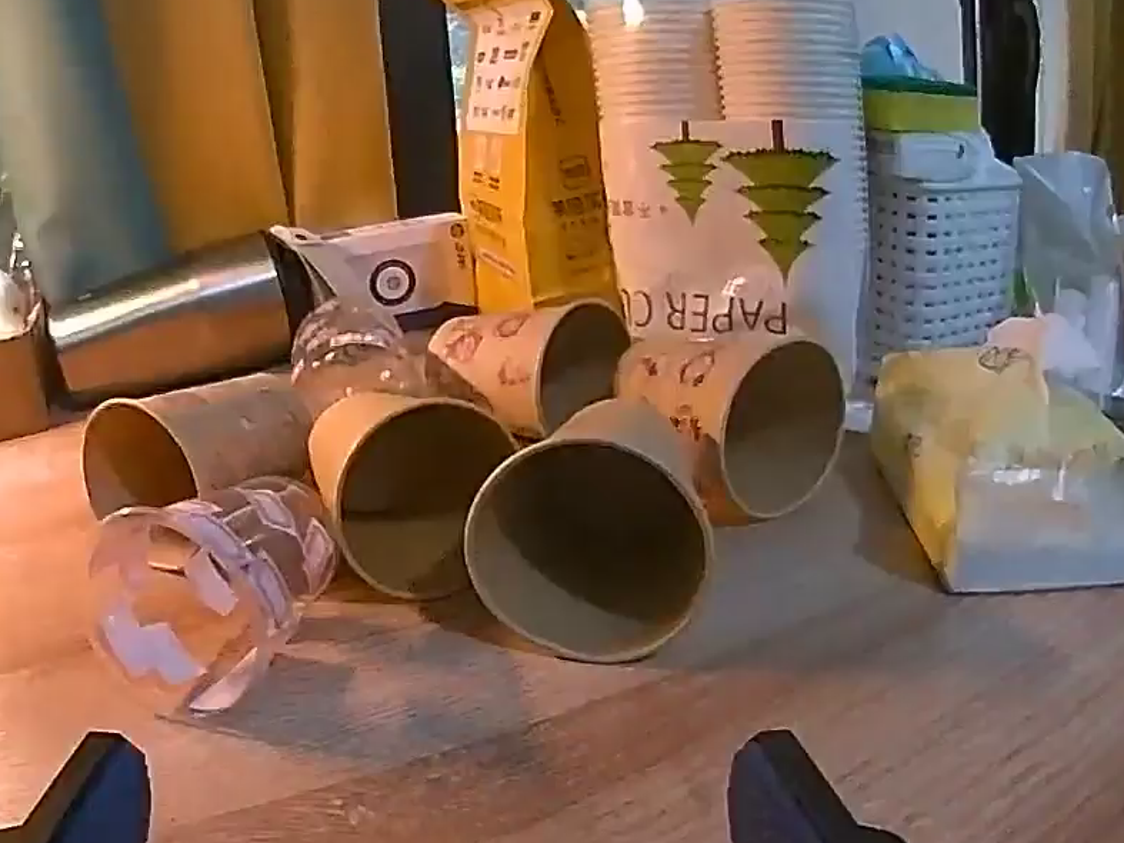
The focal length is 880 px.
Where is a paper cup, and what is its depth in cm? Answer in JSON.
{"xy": [399, 463], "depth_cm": 30.7}
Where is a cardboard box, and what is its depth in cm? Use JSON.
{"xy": [534, 206], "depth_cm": 47.5}
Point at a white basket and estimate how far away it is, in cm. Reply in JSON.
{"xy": [947, 212], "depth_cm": 37.5}
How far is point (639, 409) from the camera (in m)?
0.32
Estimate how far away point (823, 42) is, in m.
0.34
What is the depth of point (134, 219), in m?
0.54
